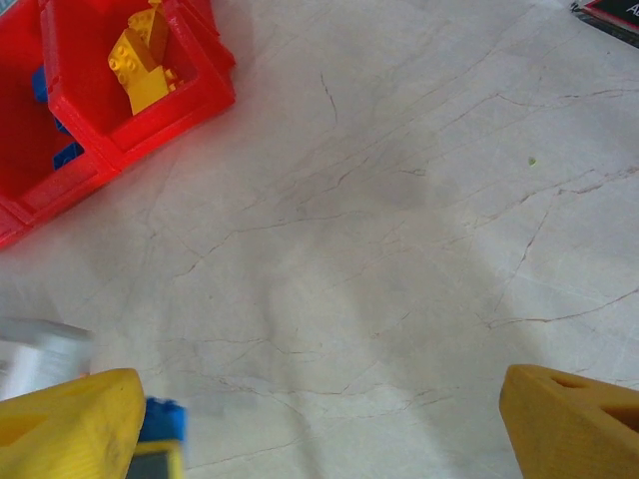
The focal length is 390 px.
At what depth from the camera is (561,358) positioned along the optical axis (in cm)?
20.1

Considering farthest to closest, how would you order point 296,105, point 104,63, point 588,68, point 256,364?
point 104,63 → point 296,105 → point 256,364 → point 588,68

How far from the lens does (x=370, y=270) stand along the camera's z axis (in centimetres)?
25.2

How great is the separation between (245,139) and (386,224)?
0.453 feet

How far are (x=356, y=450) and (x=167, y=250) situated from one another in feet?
0.695

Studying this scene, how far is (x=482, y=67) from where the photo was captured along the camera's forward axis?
0.801ft

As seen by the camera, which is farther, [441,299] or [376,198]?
[376,198]

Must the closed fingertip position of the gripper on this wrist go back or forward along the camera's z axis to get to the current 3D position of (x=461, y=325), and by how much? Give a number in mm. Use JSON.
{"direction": "forward", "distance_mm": 131}

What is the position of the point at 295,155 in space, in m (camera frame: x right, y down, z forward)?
(-0.015, -0.064, 0.291)

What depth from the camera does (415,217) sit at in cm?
24.6

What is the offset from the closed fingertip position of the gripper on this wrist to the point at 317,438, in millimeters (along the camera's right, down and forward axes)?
(0, 91, 155)

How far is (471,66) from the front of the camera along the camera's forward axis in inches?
9.72

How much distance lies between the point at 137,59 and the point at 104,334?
0.240m

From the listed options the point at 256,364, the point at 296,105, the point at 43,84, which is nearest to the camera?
the point at 256,364

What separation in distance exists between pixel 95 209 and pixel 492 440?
1.236 feet

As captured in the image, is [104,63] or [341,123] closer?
[341,123]

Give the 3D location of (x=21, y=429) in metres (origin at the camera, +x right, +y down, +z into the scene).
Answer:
(-0.053, 0.034, 0.070)

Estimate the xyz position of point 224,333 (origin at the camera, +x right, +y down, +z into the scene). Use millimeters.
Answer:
(-67, 69, 290)

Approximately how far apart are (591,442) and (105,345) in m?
0.362

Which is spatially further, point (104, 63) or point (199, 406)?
point (104, 63)

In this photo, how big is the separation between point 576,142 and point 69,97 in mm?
346

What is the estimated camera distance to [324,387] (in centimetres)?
25.1

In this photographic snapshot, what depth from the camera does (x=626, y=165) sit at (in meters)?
0.204

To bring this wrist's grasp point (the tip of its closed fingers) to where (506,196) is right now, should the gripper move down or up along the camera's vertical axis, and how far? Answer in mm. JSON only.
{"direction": "up", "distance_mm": 61}

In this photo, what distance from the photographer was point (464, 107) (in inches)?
9.62

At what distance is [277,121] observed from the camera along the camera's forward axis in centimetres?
30.3

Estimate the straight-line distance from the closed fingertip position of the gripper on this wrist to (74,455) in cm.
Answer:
5.0
